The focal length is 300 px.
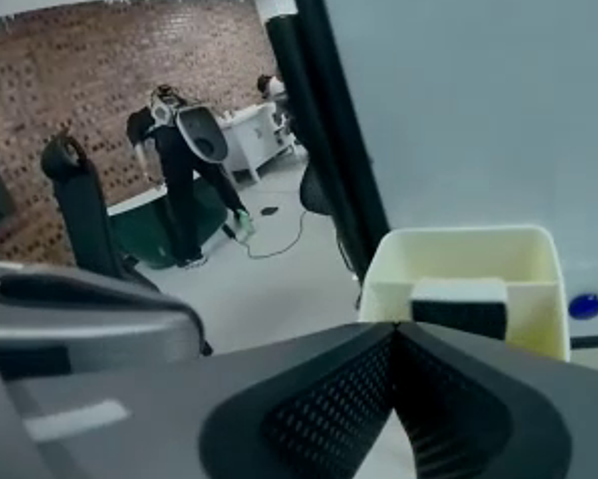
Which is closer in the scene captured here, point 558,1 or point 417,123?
point 558,1

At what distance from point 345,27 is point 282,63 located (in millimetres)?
46

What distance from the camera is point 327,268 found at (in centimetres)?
205.2

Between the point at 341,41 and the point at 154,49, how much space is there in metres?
4.232

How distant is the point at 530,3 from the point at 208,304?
2.349m

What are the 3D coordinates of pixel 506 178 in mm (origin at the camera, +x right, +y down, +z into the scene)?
(127, -35, 156)

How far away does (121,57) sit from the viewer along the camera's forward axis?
3.051m

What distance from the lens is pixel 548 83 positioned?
0.357ft

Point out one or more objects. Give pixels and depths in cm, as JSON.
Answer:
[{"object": "eraser", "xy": [458, 314], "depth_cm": 14.8}, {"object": "box", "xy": [534, 270], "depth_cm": 17.3}]

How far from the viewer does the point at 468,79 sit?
0.432 feet

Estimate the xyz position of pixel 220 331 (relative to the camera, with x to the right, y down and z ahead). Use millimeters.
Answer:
(-496, 570, 1980)

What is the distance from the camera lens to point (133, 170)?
3391 millimetres

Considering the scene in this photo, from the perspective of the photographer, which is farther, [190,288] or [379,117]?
[190,288]

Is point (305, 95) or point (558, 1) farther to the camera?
point (305, 95)

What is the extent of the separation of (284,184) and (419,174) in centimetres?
344.4

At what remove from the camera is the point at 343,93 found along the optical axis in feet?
0.578

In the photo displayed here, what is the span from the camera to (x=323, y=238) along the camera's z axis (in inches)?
93.00

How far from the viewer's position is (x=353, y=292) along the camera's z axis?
177.8 cm
